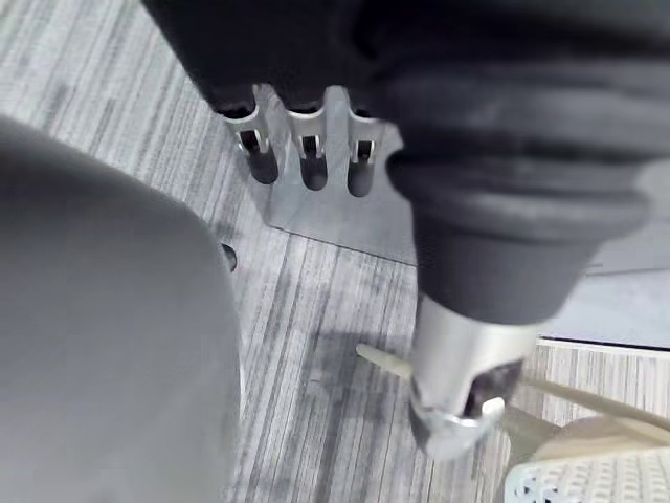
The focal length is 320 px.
The z-distance from the camera to the surface at column 387, row 374 is 64.7 cm.
Between the surface at column 369, row 353 and the surface at column 178, row 239, the one that lies farther from the camera is the surface at column 369, row 353.
The direct distance between the surface at column 178, row 239 and the surface at column 18, row 37 works out to 72.0 cm.
The surface at column 72, row 20 and the surface at column 387, row 374 sit about 87.1 cm from each other.
The real-world distance between the surface at column 543, row 401 and the surface at column 369, row 353 is approximately 46.7 cm.
The surface at column 543, row 401 appears at a camera distance of 74.7 cm.
The estimated depth of the surface at column 72, row 20 from the camera is 53.7 cm.
The range from the camera to the surface at column 18, row 37 is 50.3 cm.
